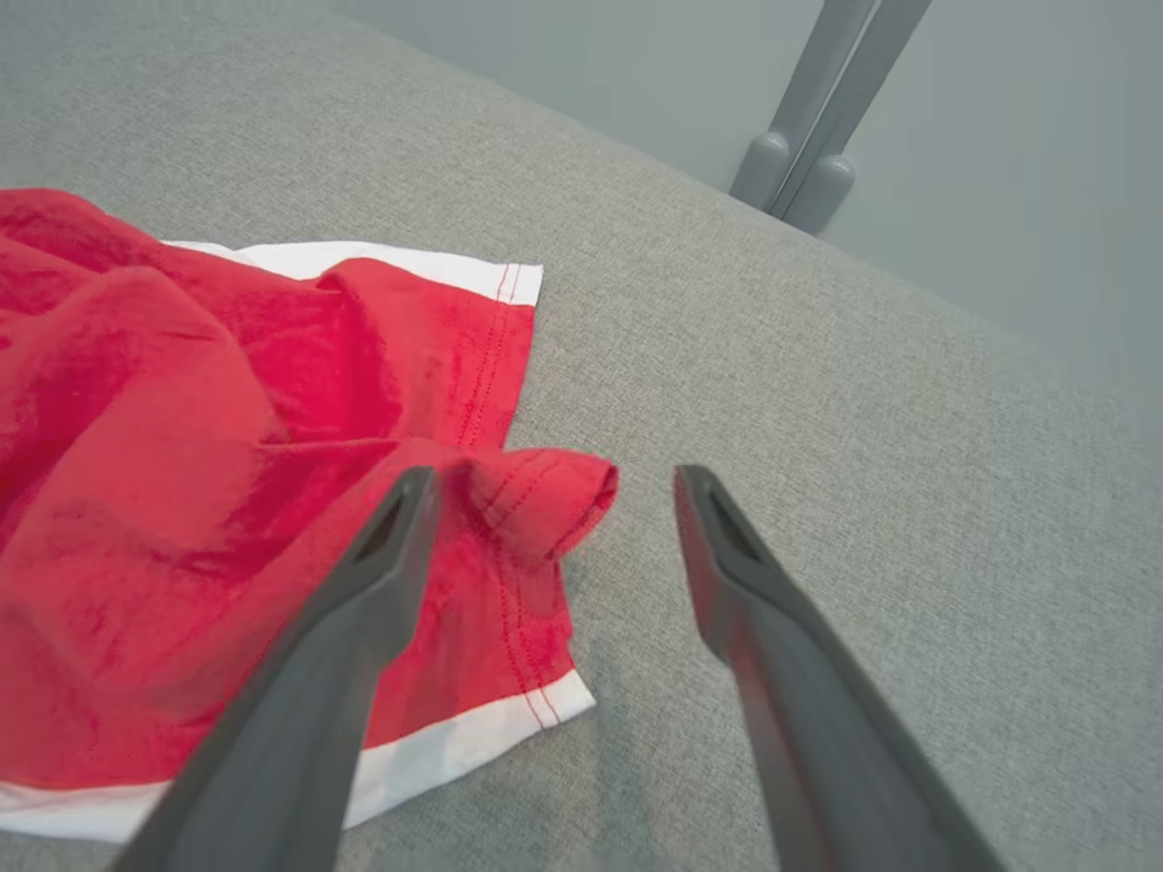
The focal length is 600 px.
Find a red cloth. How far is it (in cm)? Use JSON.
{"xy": [122, 419], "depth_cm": 16.0}
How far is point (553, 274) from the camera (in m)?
0.281
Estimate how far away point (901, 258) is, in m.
0.604
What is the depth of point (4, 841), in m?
0.169
